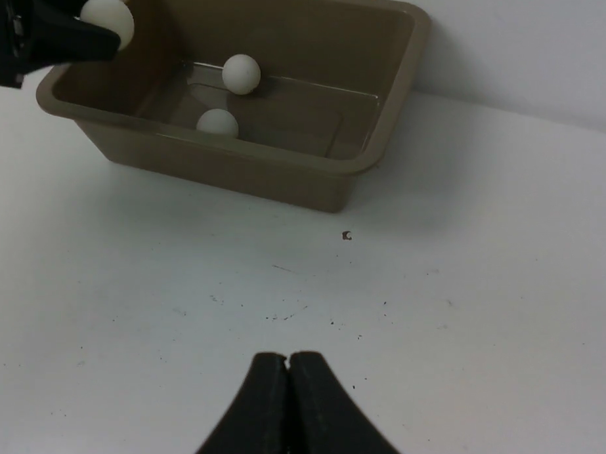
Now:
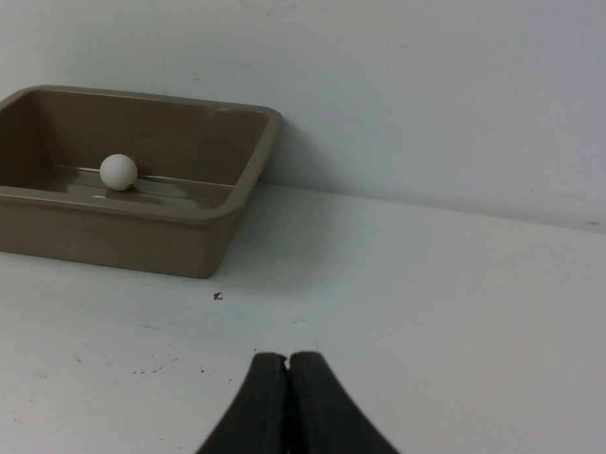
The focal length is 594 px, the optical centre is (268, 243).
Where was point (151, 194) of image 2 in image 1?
[276, 101]
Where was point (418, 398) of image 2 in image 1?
[556, 376]
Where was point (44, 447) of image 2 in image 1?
[187, 390]
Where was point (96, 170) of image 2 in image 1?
[218, 68]
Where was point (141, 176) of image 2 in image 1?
[265, 77]
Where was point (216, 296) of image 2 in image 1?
[344, 235]
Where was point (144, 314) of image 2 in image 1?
[273, 252]
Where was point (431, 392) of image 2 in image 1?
[571, 370]
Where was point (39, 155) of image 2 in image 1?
[159, 49]
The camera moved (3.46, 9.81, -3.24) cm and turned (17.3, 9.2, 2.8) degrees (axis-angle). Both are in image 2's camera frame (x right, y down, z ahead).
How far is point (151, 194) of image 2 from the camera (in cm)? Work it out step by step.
Match in image 1: (276, 101)
Lens distortion: small
Corrected for the turn = (276, 101) rotated by (-17.3, -9.2, -2.8) degrees = (178, 285)
Disparity in y = 285 - 194 = 91 px
Pixels from centre = 285 - 243 = 42 px
Depth = (focal length × move down - pixels from centre × move ahead) / disparity = (594 × 9.81 - 42 × (-3.24)) / 91 = (5827.14 - (-136.08)) / 91 = 5963.22 / 91 = 65.5 cm
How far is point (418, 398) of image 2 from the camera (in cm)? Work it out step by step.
Match in image 1: (556, 376)
Lens distortion: small
Corrected for the turn = (556, 376) rotated by (-17.3, -9.2, -2.8) degrees = (482, 555)
Disparity in y = 555 - 398 = 157 px
Pixels from centre = 555 - 243 = 312 px
Depth = (focal length × move down - pixels from centre × move ahead) / disparity = (594 × 9.81 - 312 × (-3.24)) / 157 = (5827.14 - (-1010.88)) / 157 = 6838.02 / 157 = 43.6 cm
